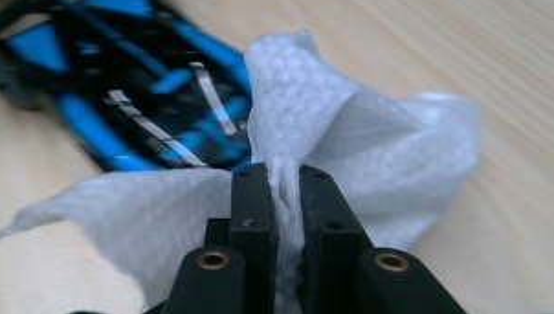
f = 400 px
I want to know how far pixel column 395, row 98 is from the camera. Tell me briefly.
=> 6.4 inches, roughly.
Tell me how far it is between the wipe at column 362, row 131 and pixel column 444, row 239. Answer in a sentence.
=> I get 1.8 inches.
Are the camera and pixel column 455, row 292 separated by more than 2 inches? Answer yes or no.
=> Yes
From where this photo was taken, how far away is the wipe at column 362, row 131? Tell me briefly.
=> 4.2 inches.
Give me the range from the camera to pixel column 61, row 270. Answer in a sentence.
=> It's 4.9 inches away.
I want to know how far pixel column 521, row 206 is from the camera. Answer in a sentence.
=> The camera is 5.4 inches from pixel column 521, row 206.
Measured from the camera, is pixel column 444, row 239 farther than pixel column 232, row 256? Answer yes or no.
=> Yes
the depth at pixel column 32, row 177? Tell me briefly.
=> Around 5.7 inches.
